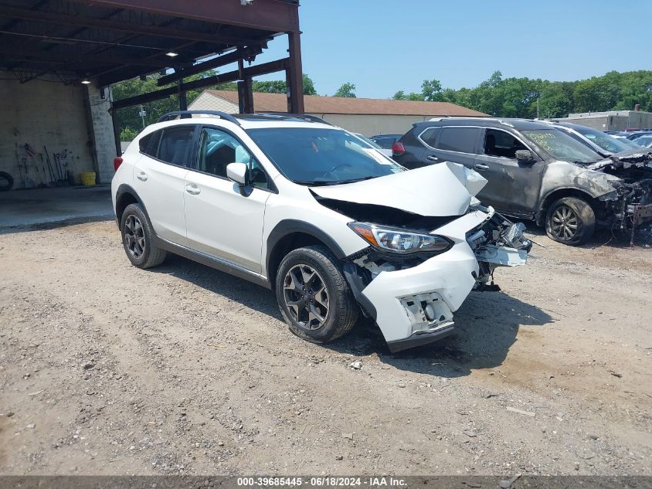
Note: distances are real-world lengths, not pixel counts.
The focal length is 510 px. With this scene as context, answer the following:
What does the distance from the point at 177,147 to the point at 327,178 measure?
2.07 meters

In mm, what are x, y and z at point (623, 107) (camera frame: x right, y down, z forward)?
(44740, -20594, 77161)

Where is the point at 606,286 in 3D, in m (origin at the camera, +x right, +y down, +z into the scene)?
(3.32, 0.50, 6.05)

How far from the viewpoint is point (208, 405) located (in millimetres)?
3419

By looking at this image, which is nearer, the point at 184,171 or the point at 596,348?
the point at 596,348

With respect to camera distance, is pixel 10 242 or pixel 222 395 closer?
pixel 222 395

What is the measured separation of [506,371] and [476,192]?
1.80 m

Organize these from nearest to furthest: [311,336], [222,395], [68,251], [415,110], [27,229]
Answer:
[222,395] → [311,336] → [68,251] → [27,229] → [415,110]

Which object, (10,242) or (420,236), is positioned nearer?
(420,236)

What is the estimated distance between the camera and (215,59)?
51.1 feet

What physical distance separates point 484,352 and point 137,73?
18311mm

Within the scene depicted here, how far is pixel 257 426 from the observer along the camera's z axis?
318 cm

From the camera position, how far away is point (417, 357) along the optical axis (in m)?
4.10

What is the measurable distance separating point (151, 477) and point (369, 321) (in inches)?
90.1

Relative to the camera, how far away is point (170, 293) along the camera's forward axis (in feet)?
18.3

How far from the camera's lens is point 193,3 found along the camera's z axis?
1042 cm

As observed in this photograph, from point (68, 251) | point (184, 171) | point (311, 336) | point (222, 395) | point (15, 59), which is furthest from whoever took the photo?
point (15, 59)

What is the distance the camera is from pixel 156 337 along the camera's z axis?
4.46m

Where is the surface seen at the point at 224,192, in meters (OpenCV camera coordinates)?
(-0.98, -0.50, 4.93)

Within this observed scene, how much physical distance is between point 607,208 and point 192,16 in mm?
8576

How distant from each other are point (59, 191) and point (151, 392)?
666 inches

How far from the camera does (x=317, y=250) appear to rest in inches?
162

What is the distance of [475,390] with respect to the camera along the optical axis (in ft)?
11.8
